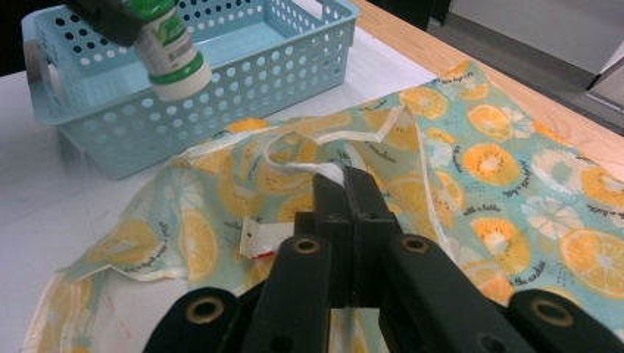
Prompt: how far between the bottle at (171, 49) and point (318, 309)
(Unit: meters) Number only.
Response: 0.187

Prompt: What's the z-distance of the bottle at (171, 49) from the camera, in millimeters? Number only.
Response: 189

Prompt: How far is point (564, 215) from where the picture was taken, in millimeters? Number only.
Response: 258

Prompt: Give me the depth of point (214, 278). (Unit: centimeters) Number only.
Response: 22.7

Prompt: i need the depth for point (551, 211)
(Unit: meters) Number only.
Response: 0.261

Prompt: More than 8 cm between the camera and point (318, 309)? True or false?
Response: False.

